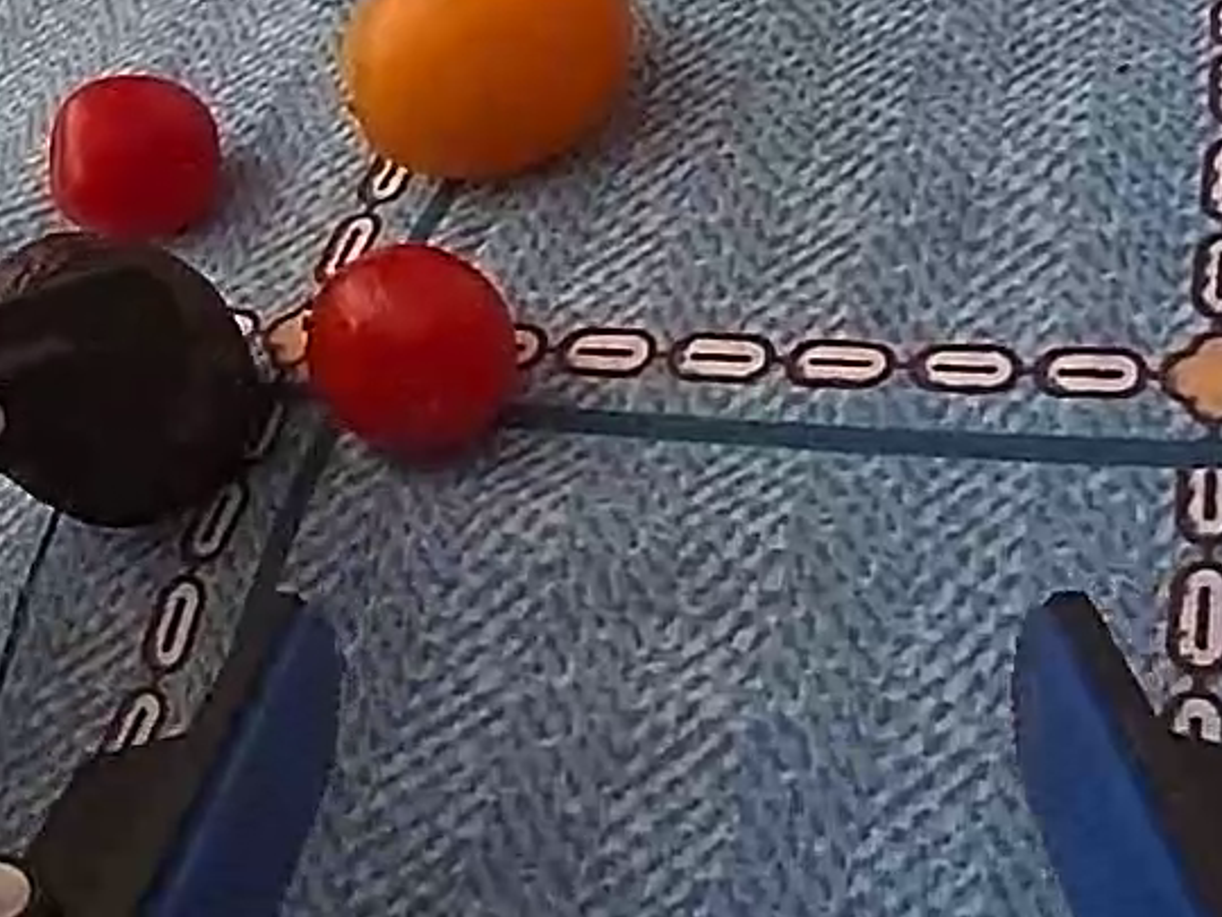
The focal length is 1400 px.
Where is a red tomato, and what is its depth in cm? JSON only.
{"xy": [408, 336], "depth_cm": 17.1}
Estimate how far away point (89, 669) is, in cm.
17.1
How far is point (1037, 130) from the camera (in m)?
0.191
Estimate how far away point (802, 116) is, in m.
0.205
